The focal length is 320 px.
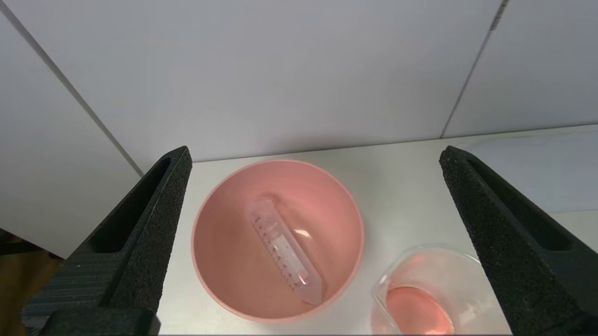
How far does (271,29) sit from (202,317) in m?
0.28

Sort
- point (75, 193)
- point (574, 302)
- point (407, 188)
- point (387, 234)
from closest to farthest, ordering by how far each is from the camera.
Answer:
point (574, 302) → point (387, 234) → point (407, 188) → point (75, 193)

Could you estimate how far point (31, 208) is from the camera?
0.48m

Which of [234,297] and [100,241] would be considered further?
[234,297]

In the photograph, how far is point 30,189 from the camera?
43.2cm

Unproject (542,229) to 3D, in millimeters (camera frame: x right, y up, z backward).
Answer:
(62, -16, -82)

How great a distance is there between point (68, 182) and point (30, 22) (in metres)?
0.24

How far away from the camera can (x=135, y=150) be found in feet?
1.24

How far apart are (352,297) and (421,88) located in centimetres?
22.9

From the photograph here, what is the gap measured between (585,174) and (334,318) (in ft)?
1.09

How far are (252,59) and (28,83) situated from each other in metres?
0.21

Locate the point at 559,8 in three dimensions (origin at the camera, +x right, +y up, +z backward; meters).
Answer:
(0.228, 0.140, -0.280)

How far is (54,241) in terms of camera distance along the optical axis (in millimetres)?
618

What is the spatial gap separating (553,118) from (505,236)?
1.377 feet

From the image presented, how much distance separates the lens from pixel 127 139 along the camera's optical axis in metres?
0.36

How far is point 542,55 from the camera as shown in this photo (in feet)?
1.05

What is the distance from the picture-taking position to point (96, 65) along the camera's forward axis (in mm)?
280

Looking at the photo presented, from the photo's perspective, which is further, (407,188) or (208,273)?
(407,188)

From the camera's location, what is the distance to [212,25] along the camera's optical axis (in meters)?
0.26

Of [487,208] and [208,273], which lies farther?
[208,273]

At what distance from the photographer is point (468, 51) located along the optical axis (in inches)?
12.13

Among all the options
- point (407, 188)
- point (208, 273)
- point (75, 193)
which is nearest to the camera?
point (208, 273)

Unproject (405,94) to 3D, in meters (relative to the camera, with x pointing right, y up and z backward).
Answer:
(0.116, 0.080, -0.348)
